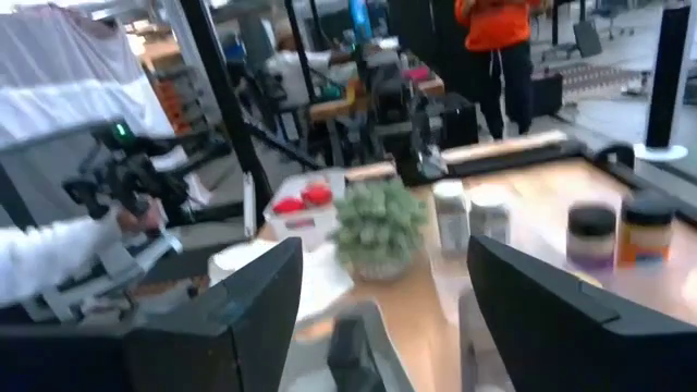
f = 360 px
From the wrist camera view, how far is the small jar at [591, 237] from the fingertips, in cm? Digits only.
37.5
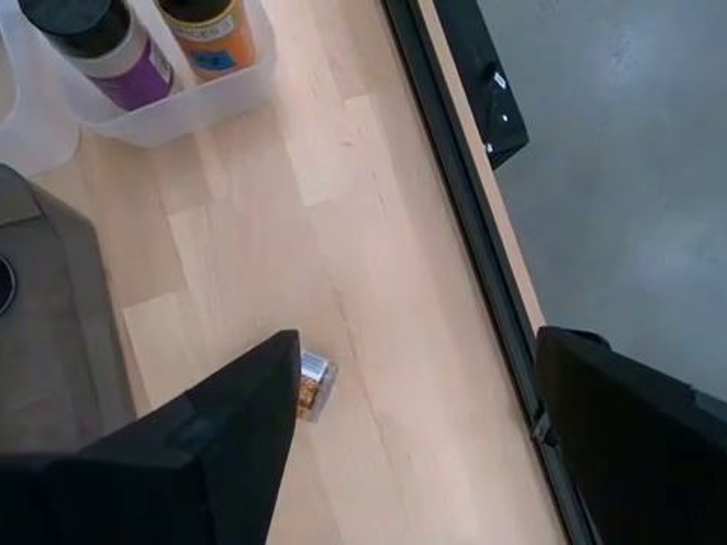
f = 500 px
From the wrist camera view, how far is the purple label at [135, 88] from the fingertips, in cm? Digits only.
27.0
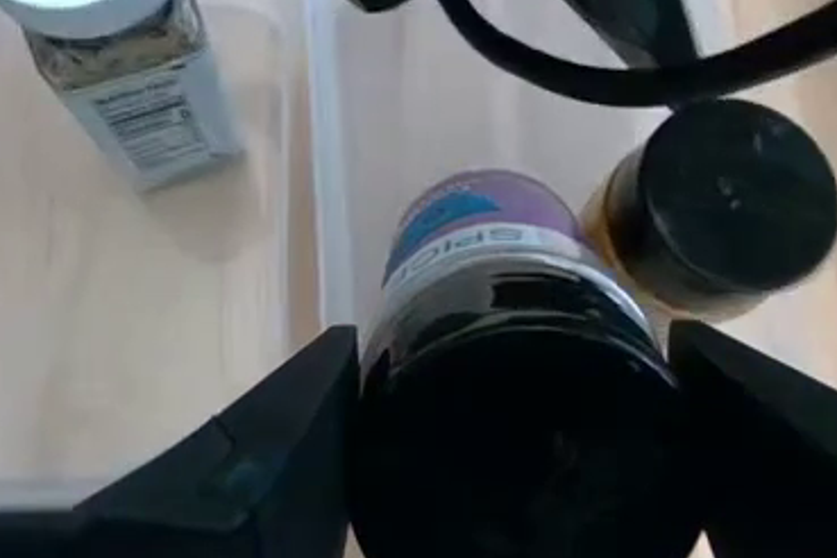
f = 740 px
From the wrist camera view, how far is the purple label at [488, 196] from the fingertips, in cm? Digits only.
3.2
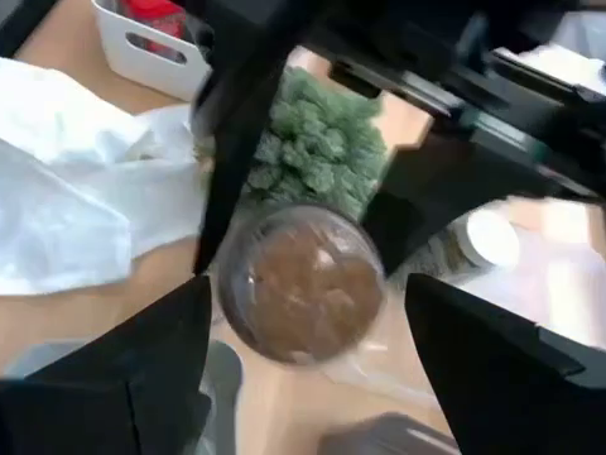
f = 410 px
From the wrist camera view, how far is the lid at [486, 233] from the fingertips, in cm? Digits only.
26.4
